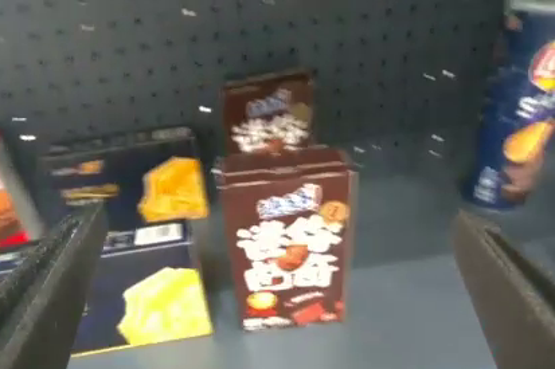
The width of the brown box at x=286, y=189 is 9 centimeters.
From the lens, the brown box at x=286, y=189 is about 30 centimeters away.
